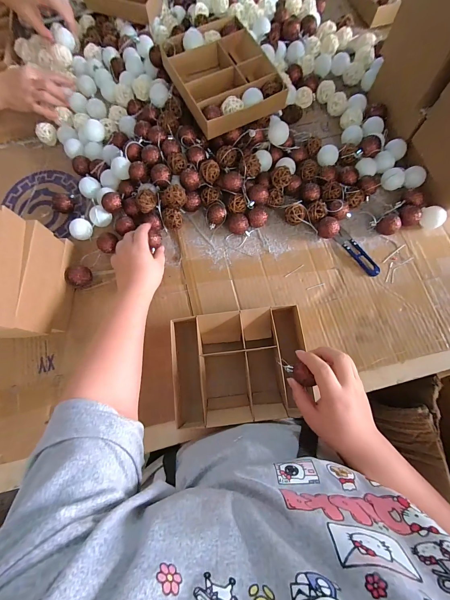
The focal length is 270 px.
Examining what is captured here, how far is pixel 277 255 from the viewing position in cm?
49.7

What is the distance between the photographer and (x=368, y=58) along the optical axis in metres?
0.594

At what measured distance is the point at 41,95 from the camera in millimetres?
548

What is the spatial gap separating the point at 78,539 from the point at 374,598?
0.649 feet

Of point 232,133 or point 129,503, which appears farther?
point 232,133

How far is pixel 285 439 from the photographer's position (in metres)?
0.348

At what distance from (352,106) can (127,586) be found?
2.506ft

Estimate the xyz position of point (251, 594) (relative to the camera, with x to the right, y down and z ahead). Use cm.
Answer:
(1.8, 19.6, 17.8)

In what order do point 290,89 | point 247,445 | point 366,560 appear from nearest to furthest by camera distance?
1. point 366,560
2. point 247,445
3. point 290,89

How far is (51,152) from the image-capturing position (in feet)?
1.997

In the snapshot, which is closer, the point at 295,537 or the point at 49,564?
the point at 49,564

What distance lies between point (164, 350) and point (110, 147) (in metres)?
0.420

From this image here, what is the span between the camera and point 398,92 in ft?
1.686

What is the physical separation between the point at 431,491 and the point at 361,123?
641 millimetres

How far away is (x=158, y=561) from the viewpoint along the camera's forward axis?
0.586 ft

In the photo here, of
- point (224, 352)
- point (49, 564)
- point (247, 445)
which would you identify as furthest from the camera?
point (224, 352)

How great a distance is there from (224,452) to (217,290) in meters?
0.255

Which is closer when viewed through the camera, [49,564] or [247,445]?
[49,564]

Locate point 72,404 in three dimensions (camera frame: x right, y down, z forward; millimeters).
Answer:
(-163, 112, 287)

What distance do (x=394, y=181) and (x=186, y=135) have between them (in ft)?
1.345

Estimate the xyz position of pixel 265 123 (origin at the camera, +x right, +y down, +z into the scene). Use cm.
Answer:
(7.9, -34.4, 52.0)

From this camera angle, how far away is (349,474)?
0.285 meters

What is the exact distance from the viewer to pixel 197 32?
498 mm
